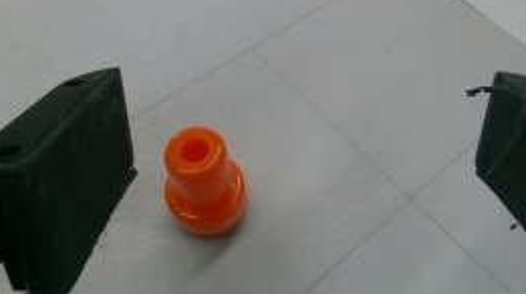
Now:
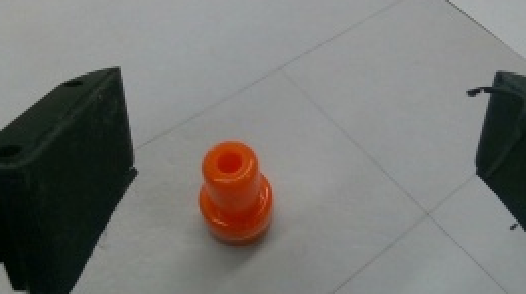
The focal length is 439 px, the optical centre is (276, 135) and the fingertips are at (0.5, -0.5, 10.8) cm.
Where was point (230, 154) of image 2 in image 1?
[195, 141]
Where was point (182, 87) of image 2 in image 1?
[147, 70]
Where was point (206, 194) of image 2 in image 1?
[171, 185]
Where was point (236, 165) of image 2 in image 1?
[202, 153]
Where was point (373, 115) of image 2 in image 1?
[352, 96]
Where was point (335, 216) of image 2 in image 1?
[313, 204]
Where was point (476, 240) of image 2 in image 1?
[462, 225]
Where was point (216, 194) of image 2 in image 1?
[182, 185]
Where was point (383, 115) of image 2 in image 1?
[363, 95]
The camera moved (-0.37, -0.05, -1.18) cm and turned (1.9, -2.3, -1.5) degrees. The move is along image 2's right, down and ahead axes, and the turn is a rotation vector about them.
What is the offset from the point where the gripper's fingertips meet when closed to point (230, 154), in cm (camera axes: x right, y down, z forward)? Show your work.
Same point in image 1: (195, 141)
Lens distortion: small
With the camera's turn undone = (195, 141) rotated by (-1.9, 2.3, 1.5) degrees = (213, 154)
Shift in x = 213 - 230 = -17 px
Pixels from centre = 213 - 276 = -63 px
Depth = (focal length * move right - pixels from centre * move ahead) / shift = (439 * (-0.37) - (-63) * (-1.18)) / (-17) = (-162.43 - 74.34) / (-17) = -236.77 / (-17) = 13.9 cm
Right of the camera = (x - centre x) * depth / focal length = (230 - 276) * 13.9 / 439 = -1.5 cm
Down from the camera = (y - centre y) * depth / focal length = (154 - 135) * 13.9 / 439 = 0.6 cm
From the fingertips = (right, down, depth) - fingertips = (-1.5, 0.6, 13.9) - (0.5, -0.5, 10.8) = (-2.0, 1.1, 3.1) cm
Between the fingers? no
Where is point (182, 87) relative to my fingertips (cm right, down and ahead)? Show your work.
Same point in image 1: (147, 70)
Lens distortion: small
With the camera's turn undone = (147, 70) rotated by (-1.9, 2.3, 1.5) degrees = (168, 82)
Shift in x = 168 - 182 = -14 px
Pixels from centre = 168 - 276 = -108 px
Depth = (focal length * move right - pixels from centre * move ahead) / shift = (439 * (-0.37) - (-108) * (-1.18)) / (-14) = (-162.43 - 127.44) / (-14) = -289.87 / (-14) = 20.7 cm
Right of the camera = (x - centre x) * depth / focal length = (182 - 276) * 20.7 / 439 = -4.4 cm
Down from the camera = (y - centre y) * depth / focal length = (87 - 135) * 20.7 / 439 = -2.3 cm
From the fingertips = (right, down, depth) - fingertips = (-4.4, -2.3, 20.7) - (0.5, -0.5, 10.8) = (-4.9, -1.8, 9.9) cm
Between the fingers? no
